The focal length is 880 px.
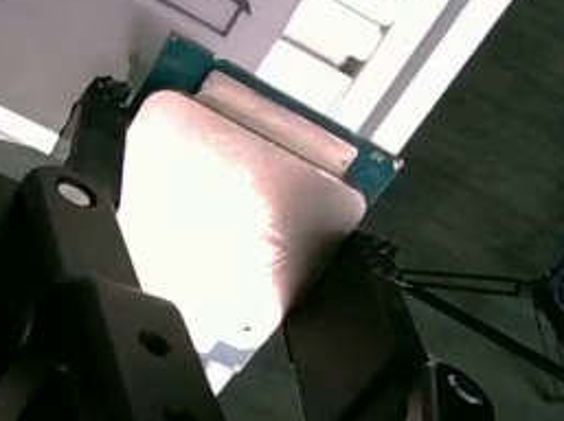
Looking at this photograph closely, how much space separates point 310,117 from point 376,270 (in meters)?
0.027

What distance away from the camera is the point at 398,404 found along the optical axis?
0.124 metres

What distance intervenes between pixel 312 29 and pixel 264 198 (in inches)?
9.16

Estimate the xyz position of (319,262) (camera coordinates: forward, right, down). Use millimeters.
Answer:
(154, 6, 9)

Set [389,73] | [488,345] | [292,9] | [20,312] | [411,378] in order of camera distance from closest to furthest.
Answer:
[20,312] → [411,378] → [292,9] → [389,73] → [488,345]

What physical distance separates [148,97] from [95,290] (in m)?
0.054

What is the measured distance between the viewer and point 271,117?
0.141 m

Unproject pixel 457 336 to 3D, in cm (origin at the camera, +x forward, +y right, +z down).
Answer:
(150.8, 29.2, 21.4)

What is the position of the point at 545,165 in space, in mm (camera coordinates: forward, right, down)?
(1368, 388, -65)

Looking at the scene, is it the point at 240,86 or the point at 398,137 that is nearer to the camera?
the point at 240,86

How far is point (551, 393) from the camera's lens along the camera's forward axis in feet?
5.216

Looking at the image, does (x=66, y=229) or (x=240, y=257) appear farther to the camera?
(x=240, y=257)

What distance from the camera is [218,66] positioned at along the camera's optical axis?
137 mm

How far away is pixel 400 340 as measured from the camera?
130 mm

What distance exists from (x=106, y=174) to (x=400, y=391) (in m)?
0.052

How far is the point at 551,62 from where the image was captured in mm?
1283

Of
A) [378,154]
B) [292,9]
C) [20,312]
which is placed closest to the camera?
[20,312]

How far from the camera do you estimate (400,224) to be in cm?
139.0

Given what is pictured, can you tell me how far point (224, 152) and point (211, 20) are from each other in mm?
212

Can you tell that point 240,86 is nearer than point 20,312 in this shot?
No

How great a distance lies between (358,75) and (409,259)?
106.5cm

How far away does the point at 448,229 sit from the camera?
140.4 cm

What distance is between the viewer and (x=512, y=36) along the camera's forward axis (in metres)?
1.257
